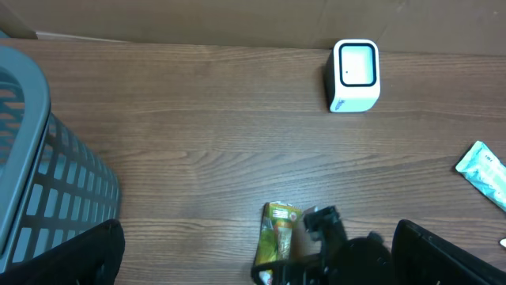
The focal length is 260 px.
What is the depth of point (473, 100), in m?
0.566
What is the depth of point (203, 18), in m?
0.530
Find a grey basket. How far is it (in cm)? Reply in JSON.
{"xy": [60, 194], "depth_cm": 25.9}
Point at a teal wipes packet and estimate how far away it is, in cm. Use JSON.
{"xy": [480, 167], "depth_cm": 50.4}
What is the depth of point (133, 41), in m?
0.590
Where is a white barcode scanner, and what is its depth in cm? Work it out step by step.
Position in the image: (352, 68)
Edge pixels: (352, 39), (352, 112)
Size in pixels = 112 - 39 = 73 px
Physical size ≈ 14.0 cm
Distance = focal length · physical size / size in pixels = 260 · 14.0 / 73 = 49.9 cm
